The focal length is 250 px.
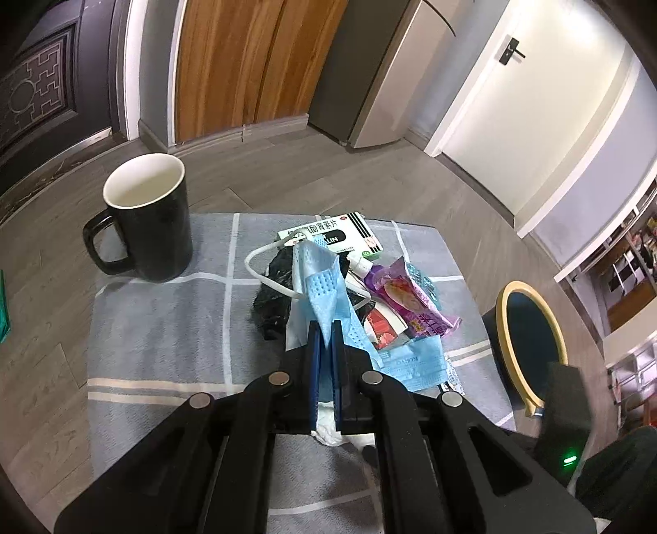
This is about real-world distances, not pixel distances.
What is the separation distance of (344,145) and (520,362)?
1023 millimetres

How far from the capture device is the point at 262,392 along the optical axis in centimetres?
7.1

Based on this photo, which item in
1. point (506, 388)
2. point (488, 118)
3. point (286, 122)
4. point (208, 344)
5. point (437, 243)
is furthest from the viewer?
point (488, 118)

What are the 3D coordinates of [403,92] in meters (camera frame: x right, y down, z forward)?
(0.350, -0.791, 0.891)

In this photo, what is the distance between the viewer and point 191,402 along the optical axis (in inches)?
2.48

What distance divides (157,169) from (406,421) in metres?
0.262

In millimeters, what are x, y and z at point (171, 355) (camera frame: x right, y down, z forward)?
(-147, 82, 199)

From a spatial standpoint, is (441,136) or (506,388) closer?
(506,388)

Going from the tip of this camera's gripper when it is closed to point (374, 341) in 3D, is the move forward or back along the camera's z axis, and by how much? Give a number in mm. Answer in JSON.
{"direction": "forward", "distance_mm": 125}

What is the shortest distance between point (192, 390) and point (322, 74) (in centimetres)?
113.9

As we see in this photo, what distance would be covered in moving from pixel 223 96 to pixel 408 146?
1080mm

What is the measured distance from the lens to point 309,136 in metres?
0.977

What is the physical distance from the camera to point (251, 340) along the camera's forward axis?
0.238 m

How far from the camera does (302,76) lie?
0.737 meters

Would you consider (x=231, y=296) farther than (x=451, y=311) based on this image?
No

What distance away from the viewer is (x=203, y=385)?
0.194m

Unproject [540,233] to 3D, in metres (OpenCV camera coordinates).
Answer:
(1.290, -0.213, 1.102)

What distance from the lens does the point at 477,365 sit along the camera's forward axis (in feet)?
0.954

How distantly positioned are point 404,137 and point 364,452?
1601 millimetres

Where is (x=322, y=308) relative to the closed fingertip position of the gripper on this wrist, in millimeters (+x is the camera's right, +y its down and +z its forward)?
(-1, -17, -16)

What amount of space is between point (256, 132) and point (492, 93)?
142.8 centimetres

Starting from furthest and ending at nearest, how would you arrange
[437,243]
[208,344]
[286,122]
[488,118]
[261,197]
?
[488,118], [286,122], [261,197], [437,243], [208,344]

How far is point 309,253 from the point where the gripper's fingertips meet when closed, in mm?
44

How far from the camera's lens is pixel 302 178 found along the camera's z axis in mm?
789

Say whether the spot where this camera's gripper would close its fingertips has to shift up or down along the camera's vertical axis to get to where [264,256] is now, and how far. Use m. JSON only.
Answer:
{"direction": "up", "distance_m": 0.050}

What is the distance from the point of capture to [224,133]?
27.92 inches
